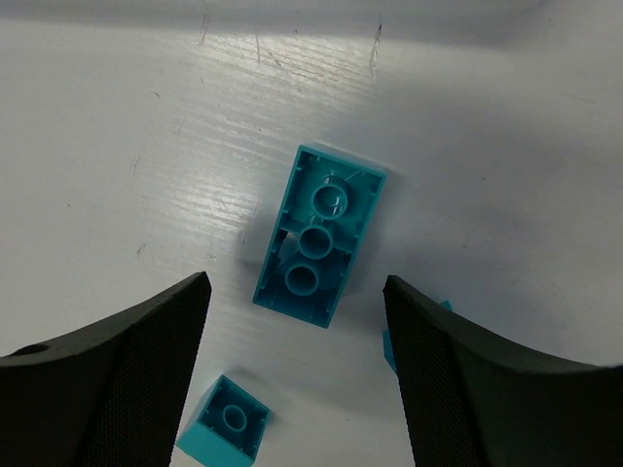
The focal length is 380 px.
the surface at (320, 87) depth (from camera):
5.6 inches
camera depth of the tabletop at (506, 117):
5.3 inches
range to the surface at (329, 39):
5.4 inches
